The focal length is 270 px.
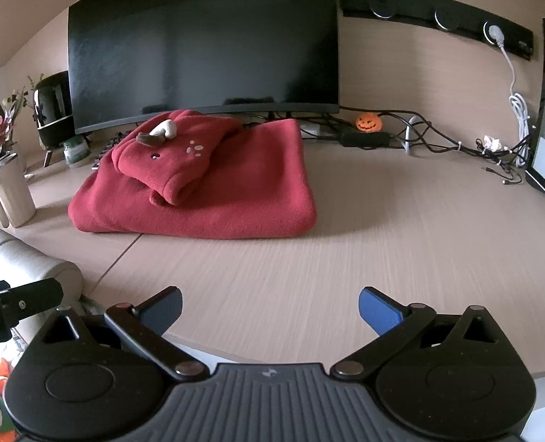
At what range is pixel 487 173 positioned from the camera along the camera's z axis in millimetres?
443

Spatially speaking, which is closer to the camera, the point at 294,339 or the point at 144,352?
the point at 144,352

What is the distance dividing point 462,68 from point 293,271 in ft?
1.961

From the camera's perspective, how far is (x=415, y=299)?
225 mm

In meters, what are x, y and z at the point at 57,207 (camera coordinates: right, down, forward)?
(-0.439, -0.031, 0.421)

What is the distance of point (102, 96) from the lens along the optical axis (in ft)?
1.749

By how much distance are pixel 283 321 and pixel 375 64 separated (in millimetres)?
563

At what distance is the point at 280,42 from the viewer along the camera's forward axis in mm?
425

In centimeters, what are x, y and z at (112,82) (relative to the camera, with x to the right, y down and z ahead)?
(-38.9, -34.4, 51.1)

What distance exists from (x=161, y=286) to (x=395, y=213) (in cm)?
30.4

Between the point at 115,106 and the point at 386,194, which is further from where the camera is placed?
the point at 115,106

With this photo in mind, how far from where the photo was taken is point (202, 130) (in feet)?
1.121

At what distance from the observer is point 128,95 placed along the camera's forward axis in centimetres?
52.5

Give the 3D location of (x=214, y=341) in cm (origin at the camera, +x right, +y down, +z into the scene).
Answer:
(-4.9, 10.1, 20.6)

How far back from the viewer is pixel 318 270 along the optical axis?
268mm

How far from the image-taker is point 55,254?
0.992 feet

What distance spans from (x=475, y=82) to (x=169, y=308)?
71.0cm

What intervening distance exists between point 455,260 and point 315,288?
171 mm

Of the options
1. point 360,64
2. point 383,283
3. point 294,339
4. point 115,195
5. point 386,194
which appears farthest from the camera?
point 360,64

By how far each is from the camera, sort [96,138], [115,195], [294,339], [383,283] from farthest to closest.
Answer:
[96,138] → [115,195] → [383,283] → [294,339]

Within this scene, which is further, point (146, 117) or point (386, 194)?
point (146, 117)

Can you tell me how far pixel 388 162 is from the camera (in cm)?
47.9

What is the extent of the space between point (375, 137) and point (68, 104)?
2.962 ft
